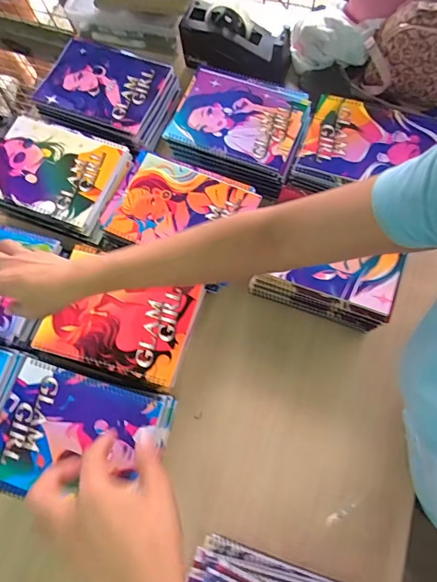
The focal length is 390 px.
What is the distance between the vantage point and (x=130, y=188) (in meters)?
0.62

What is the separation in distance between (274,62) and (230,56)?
0.09 metres

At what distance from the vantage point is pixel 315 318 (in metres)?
0.61

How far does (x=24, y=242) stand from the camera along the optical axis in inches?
23.29

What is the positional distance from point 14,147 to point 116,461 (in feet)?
1.71

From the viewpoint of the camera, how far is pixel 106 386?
52.3 centimetres

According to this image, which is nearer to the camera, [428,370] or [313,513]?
[428,370]

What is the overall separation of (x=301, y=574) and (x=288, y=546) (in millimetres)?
53

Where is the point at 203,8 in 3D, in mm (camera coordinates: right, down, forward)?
(-29, -548, 744)

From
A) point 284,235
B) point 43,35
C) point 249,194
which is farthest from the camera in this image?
point 43,35

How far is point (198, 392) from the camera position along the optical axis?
0.59 metres

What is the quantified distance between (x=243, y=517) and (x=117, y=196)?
512mm

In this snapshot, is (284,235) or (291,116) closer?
(284,235)

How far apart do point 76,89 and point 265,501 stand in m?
0.74

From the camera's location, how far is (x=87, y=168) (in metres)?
0.63

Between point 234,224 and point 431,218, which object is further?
point 234,224

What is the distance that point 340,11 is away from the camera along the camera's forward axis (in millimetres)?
756

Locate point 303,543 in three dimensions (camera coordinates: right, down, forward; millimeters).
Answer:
(117, 344, 527)

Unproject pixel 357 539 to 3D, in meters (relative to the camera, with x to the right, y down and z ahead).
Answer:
(0.187, 0.333, 0.516)

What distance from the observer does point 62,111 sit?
0.68 meters

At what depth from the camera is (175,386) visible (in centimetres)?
59.0

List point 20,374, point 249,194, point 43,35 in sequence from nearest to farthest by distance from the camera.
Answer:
point 20,374 < point 249,194 < point 43,35

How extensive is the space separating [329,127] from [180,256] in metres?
0.40
